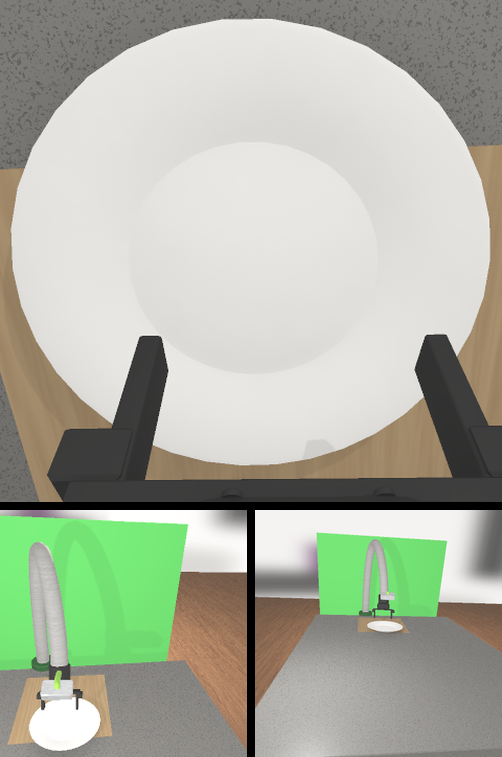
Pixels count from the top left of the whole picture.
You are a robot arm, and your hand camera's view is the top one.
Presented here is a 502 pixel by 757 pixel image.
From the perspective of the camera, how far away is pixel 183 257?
0.192 metres

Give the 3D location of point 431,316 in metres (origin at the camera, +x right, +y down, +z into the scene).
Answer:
(0.081, 0.029, 0.189)

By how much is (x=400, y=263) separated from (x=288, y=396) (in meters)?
0.084

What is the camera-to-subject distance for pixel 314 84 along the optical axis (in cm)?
15.8

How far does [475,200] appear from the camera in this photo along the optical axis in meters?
0.166

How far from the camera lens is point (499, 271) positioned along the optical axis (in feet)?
0.643

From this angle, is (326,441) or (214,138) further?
(326,441)

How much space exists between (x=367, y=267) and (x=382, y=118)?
2.60 inches

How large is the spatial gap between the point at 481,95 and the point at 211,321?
0.498 feet

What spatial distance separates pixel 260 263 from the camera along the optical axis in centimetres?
19.2

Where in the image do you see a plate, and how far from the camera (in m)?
(251,236), 0.188 m

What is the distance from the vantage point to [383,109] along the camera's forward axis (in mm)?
159

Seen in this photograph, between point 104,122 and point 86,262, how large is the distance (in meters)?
0.060

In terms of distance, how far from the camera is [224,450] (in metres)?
0.211

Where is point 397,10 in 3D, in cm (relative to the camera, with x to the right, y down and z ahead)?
(5.6, -9.2, 16.2)

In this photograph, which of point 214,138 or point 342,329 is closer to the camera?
point 214,138

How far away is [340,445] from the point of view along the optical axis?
0.207m
